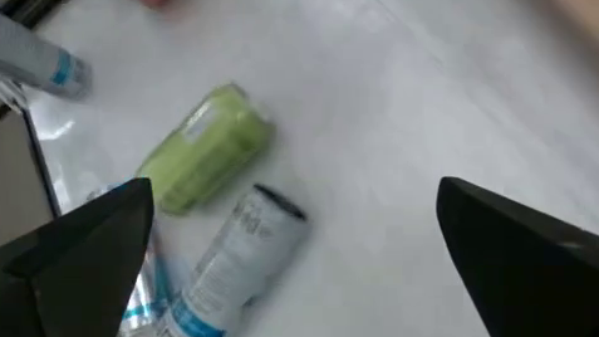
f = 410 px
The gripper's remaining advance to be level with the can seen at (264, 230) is 17.3cm.
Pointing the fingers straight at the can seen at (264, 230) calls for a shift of 0.9cm to the left and 12.8cm down.
